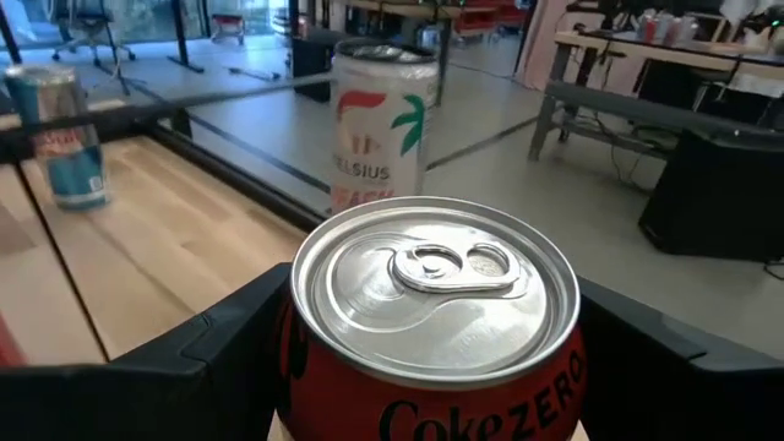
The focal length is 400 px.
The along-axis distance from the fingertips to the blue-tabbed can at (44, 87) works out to 270 mm.
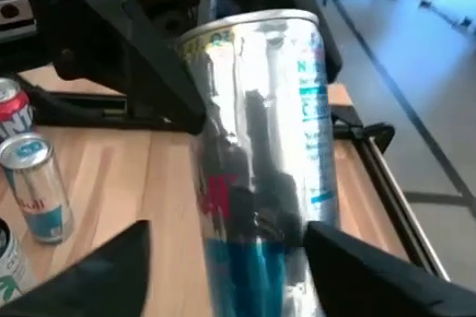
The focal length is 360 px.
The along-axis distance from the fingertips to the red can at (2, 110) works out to 340 mm.
